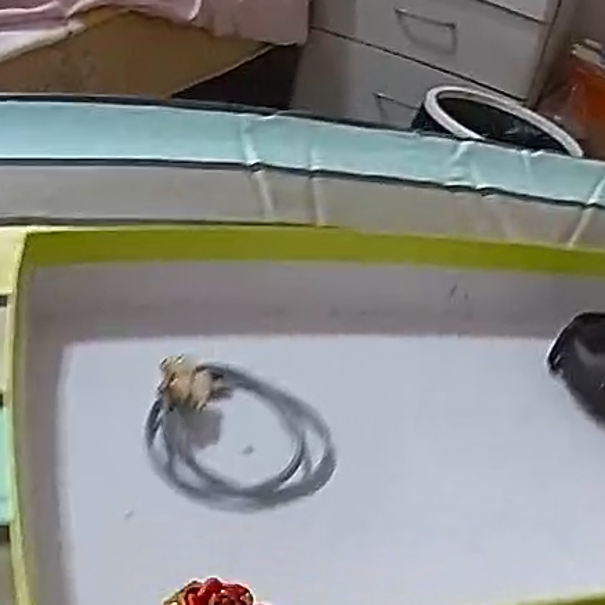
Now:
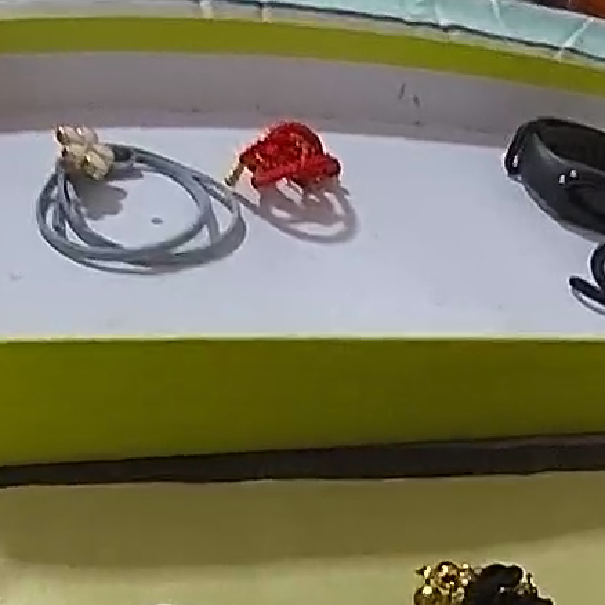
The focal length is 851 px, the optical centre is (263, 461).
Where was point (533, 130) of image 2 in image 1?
[574, 330]
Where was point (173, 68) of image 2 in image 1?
[249, 276]
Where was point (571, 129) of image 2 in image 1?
out of view
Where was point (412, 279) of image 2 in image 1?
[475, 501]
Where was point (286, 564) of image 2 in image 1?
out of view
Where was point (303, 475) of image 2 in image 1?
out of view
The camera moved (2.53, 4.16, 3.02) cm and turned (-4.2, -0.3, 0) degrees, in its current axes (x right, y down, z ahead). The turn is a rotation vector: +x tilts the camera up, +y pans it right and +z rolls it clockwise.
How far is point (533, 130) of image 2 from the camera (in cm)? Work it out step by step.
Same point in image 1: (574, 330)
Lens distortion: too large to triangulate
Depth ≈ 25.4 cm
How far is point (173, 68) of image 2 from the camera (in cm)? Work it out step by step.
Same point in image 1: (249, 276)
Lens distortion: too large to triangulate
Depth ≈ 24.9 cm
